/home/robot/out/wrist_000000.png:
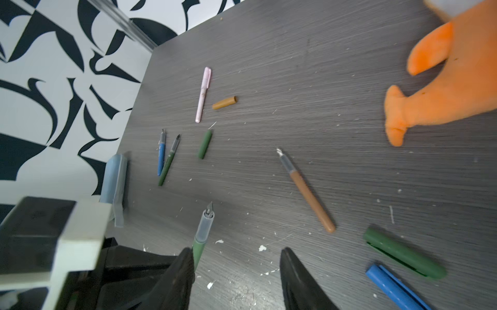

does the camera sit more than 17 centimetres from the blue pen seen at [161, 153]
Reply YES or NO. YES.
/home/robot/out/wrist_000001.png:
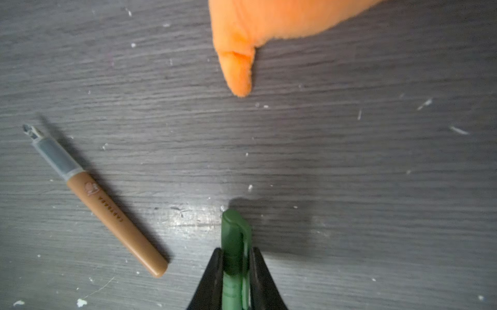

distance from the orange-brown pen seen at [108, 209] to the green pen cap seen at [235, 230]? Approximately 8.2 centimetres.
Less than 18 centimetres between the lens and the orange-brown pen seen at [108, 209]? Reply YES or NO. YES.
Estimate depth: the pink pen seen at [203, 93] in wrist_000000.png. Approximately 41.3 centimetres.
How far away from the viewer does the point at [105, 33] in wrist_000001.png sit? Approximately 9.6 centimetres.
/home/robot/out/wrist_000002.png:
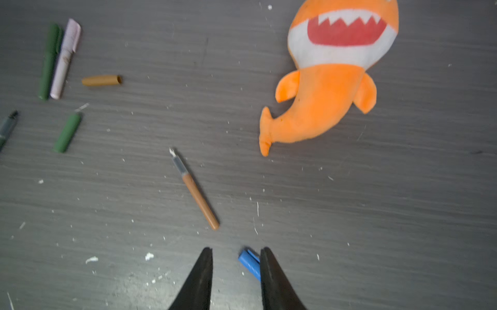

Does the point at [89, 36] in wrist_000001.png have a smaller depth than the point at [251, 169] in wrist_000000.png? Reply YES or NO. YES.
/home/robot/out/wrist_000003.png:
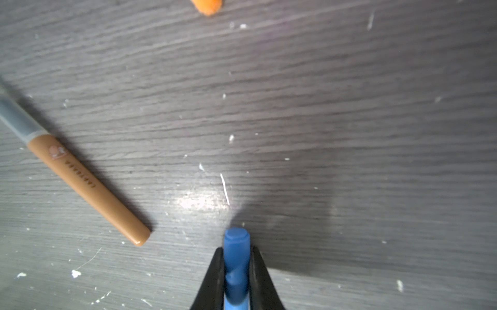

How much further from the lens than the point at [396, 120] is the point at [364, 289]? Approximately 2.2 centimetres.
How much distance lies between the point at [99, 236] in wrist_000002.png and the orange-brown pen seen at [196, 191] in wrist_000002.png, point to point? Approximately 14.2 centimetres.
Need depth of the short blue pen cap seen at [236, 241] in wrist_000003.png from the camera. Approximately 8.1 centimetres.
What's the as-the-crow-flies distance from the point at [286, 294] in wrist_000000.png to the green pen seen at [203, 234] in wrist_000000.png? Approximately 8.5 centimetres.
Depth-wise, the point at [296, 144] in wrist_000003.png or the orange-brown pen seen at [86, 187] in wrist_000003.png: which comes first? The point at [296, 144] in wrist_000003.png.
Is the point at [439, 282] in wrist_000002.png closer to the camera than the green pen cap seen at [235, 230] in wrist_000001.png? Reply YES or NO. NO.
